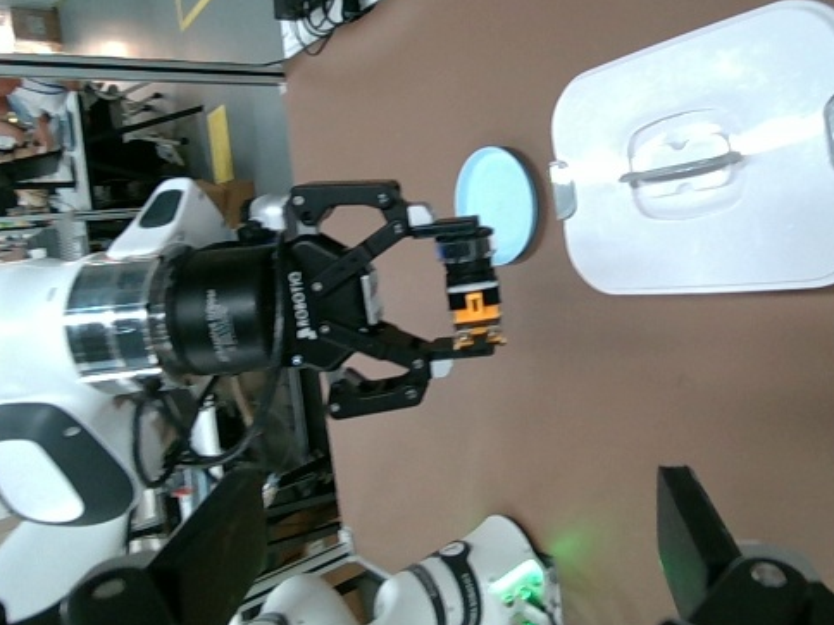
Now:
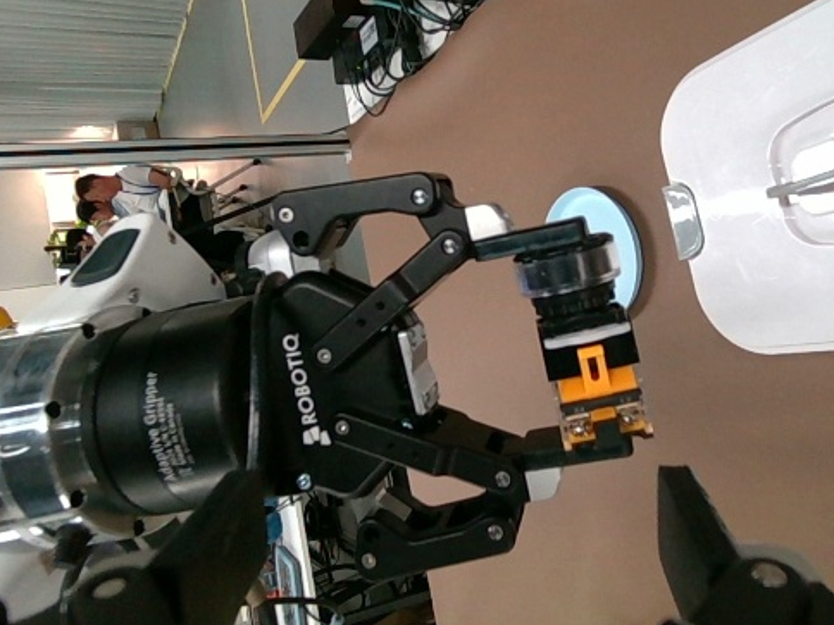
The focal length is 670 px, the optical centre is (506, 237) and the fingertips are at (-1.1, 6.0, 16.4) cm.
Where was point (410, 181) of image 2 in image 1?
[377, 188]
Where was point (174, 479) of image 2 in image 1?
[224, 353]
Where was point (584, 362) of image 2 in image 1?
[469, 301]
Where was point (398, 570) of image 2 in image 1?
[352, 414]
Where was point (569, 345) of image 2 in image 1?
[462, 291]
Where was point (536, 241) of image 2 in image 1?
[449, 230]
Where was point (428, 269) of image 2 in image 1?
[384, 241]
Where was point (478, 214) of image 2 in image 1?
[415, 210]
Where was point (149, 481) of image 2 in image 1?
[206, 353]
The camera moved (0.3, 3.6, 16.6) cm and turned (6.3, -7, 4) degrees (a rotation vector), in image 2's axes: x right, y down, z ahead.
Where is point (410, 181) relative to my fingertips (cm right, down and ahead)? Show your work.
Match in image 1: (377, 188)
Lens distortion: small
Corrected for the turn = (377, 188) rotated by (-6.3, 7, -4) degrees = (460, 268)
Disparity in y = 268 − 181 = 87 px
Pixels from centre = 268 − 237 = 31 px
Depth = (focal length × move down − pixels from centre × move ahead) ÷ disparity = (670 × 3.6 − 31 × 16.6) ÷ 87 = (2412 − 514.6) ÷ 87 = 1897.4 ÷ 87 = 21.8 cm
Right of the camera = (x − centre x) × depth ÷ focal length = (410 − 506) × 21.8 ÷ 670 = -3.1 cm
Down from the camera = (y − centre y) × depth ÷ focal length = (181 − 237) × 21.8 ÷ 670 = -1.8 cm
From the fingertips = (right, down, depth) − fingertips = (-3.1, -1.8, 21.8) − (-1.1, 6.0, 16.4) = (-2.0, -7.8, 5.4) cm
Would closing now pinch that exact spot? no
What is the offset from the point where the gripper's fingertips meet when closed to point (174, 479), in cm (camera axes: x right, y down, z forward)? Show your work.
Match in image 1: (224, 353)
Lens distortion: small
Corrected for the turn = (224, 353) rotated by (-6.3, 7, -4) degrees = (321, 441)
Disparity in x = 321 − 174 = 147 px
Pixels from centre = 321 − 506 = -185 px
Depth = (focal length × move right − pixels from centre × move ahead) ÷ disparity = (670 × 0.3 − (-185) × 16.6) ÷ 147 = (201 − (-3071)) ÷ 147 = 3272 ÷ 147 = 22.3 cm
Right of the camera = (x − centre x) × depth ÷ focal length = (174 − 506) × 22.3 ÷ 670 = -11.1 cm
Down from the camera = (y − centre y) × depth ÷ focal length = (479 − 237) × 22.3 ÷ 670 = 8.1 cm
From the fingertips = (right, down, depth) − fingertips = (-11.1, 8.1, 22.3) − (-1.1, 6.0, 16.4) = (-10.0, 2.1, 5.9) cm
Would closing now pinch that exact spot? no
